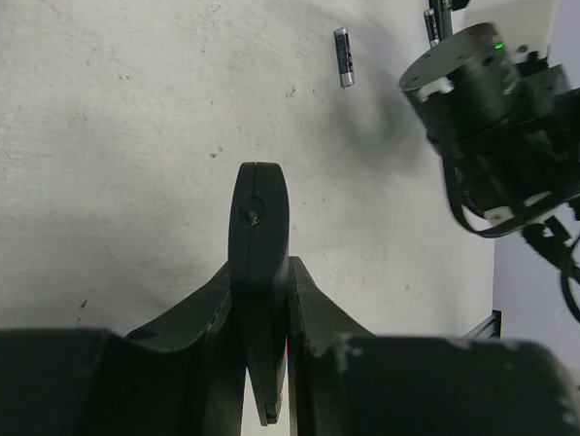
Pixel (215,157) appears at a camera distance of 20.9cm.
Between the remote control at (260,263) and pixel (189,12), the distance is 16.6cm.
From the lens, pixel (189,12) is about 19.3cm away.
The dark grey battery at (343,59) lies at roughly 29.7cm from the camera.
